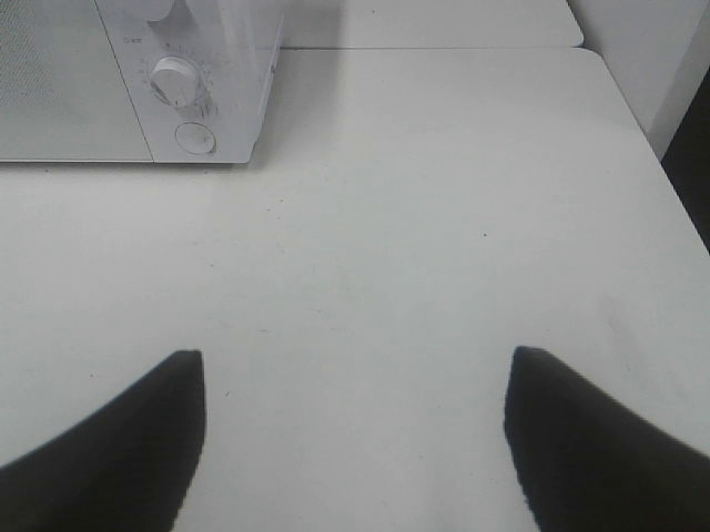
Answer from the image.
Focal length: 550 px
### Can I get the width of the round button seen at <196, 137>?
Somewhere near 3.6 centimeters.

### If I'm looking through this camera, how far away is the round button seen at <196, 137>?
About 51.2 centimeters from the camera.

